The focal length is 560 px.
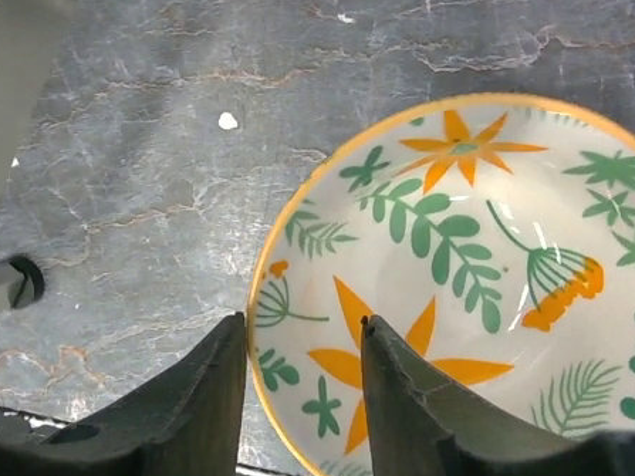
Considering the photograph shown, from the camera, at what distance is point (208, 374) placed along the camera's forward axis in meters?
0.10

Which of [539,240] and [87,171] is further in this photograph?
[87,171]

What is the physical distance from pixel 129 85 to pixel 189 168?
1.49 inches

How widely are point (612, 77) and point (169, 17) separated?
5.94 inches

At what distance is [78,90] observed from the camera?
8.57 inches

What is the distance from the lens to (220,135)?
0.687 feet

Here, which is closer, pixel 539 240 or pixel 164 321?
pixel 539 240

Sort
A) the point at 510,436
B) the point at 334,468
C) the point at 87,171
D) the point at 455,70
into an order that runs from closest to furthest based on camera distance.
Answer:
1. the point at 510,436
2. the point at 334,468
3. the point at 455,70
4. the point at 87,171

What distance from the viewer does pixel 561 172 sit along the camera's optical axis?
0.16 m

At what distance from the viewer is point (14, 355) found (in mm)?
258

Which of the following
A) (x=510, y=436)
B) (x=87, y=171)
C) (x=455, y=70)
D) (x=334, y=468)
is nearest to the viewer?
(x=510, y=436)

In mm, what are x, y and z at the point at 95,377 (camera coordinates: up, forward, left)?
(-64, 250, 102)

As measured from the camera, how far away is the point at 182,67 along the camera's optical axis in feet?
0.68

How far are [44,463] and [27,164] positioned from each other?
8.71 inches

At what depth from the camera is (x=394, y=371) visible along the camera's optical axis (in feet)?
0.34

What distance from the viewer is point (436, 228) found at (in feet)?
0.59

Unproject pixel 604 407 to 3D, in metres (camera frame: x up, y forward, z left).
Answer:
(-0.051, 0.163, -0.086)

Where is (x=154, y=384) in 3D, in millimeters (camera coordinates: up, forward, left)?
(-26, 97, 29)

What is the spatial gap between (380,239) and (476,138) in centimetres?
4.3

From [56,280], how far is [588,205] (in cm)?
21.2

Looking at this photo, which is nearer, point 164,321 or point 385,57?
point 385,57

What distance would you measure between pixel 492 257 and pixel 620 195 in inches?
1.60

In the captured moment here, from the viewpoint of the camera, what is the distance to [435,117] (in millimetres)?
149
